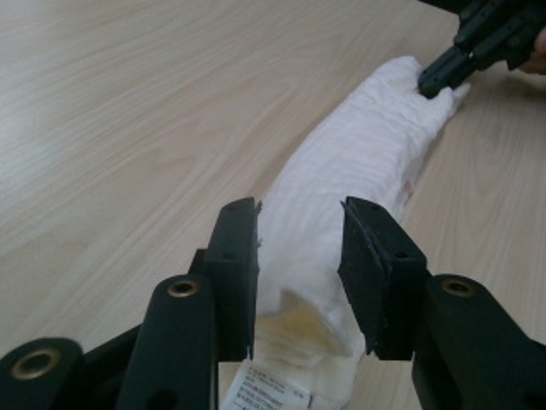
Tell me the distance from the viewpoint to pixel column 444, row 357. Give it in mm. 62
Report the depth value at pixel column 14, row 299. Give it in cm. 15
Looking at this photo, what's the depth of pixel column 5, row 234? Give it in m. 0.17
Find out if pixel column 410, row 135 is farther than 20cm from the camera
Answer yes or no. yes
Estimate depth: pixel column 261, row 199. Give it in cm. 21
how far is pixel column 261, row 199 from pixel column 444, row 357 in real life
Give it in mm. 158
